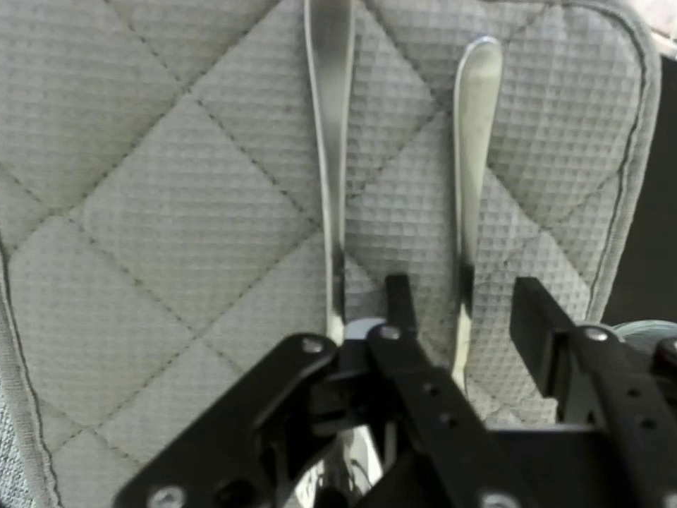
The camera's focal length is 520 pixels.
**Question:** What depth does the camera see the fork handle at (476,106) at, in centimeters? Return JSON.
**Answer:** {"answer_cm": 15.2}

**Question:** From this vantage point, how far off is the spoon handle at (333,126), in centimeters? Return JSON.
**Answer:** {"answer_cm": 14.9}

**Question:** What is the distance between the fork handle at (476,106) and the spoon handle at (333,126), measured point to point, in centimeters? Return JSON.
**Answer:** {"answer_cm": 4.3}

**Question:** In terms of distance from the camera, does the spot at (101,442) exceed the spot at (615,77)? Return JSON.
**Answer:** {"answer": true}

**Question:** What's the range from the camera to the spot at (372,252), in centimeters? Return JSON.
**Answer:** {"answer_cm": 16.2}

